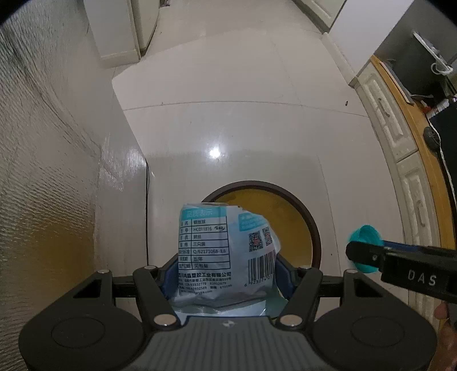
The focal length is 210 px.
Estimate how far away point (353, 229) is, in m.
0.666
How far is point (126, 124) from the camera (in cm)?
38.6
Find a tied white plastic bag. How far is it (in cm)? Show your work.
Location: (229, 247)
Edge pixels: (222, 306), (232, 205)
Span in pixels = √((232 − 222)² + (306 − 205)²) = 101 px
True span ≈ 5.9 cm
Distance = focal length × true span / span in pixels = 210 × 5.9 / 101 = 12.3 cm
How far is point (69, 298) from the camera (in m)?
0.060
